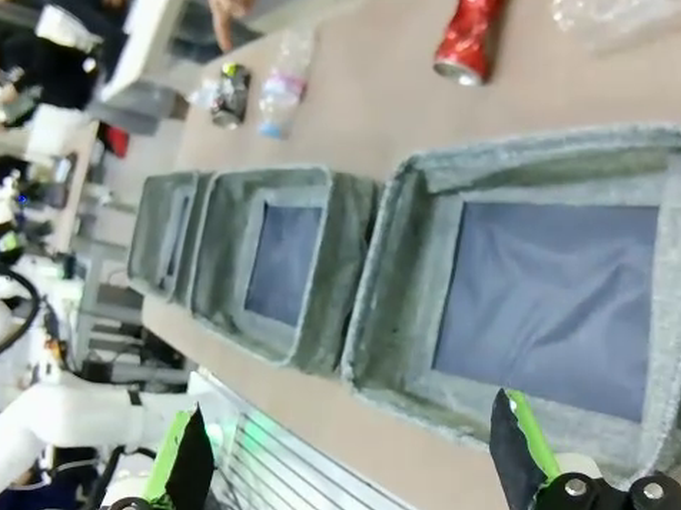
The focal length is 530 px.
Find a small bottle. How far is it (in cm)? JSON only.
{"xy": [286, 82], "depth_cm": 72.8}
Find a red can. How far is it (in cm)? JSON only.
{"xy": [465, 60], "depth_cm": 45.8}
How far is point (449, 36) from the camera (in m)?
0.474
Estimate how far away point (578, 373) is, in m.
0.359
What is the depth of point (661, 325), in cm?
26.1
